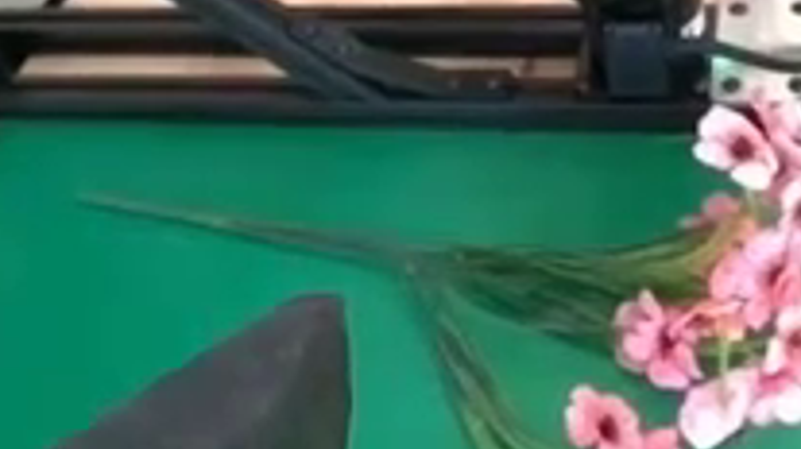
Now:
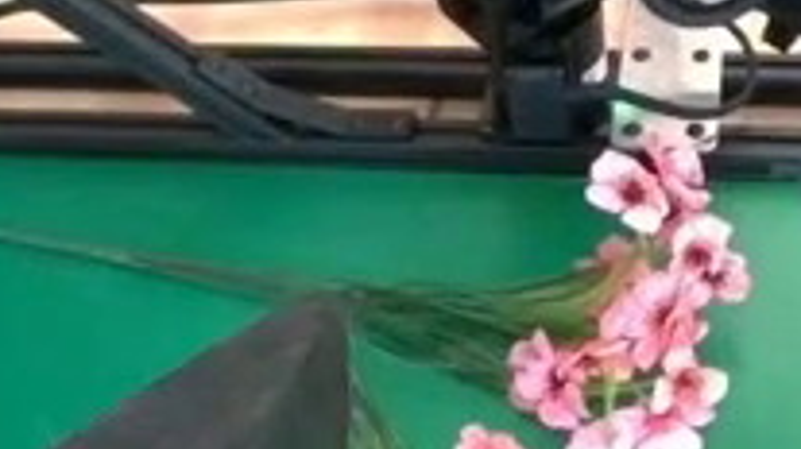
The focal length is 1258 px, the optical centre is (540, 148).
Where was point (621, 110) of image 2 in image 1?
[719, 65]
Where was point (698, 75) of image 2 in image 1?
[797, 28]
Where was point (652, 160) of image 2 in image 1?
[758, 115]
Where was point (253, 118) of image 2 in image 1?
[347, 79]
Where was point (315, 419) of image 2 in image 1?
on the gripper
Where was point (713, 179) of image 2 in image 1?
out of view
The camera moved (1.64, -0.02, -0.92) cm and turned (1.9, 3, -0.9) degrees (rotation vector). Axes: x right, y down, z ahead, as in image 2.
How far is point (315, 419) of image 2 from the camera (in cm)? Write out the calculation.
Match in image 1: it moves with the camera, so can't triangulate
Estimated depth ≈ 9.4 cm
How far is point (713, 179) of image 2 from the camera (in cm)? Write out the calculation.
Match in image 1: out of view, so can't triangulate
Estimated depth ≈ 61.5 cm
